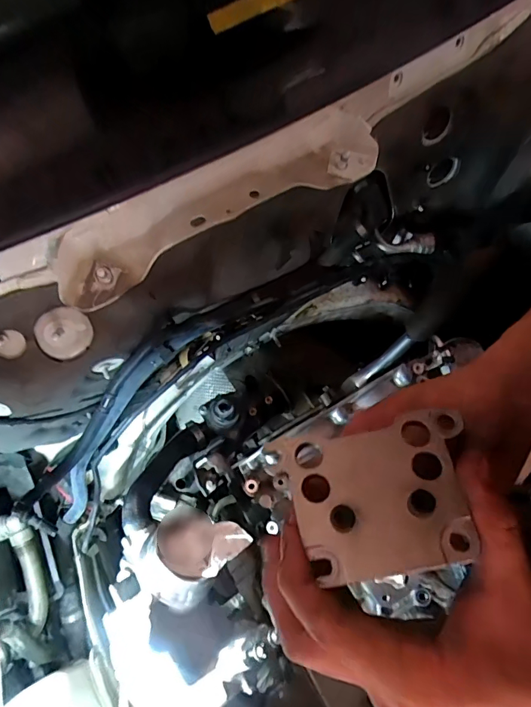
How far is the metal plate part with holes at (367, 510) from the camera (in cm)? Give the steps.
Edges: (295, 517), (461, 485)
Actual size: about 7.3 cm
Apparent size = sqrt((461 - 295)^2 + (517 - 485)^2) = 169 px
Focal length: about 440 px
Distance = focal length * actual size / apparent size = 440 * 7.3 / 169 = 19.0 cm
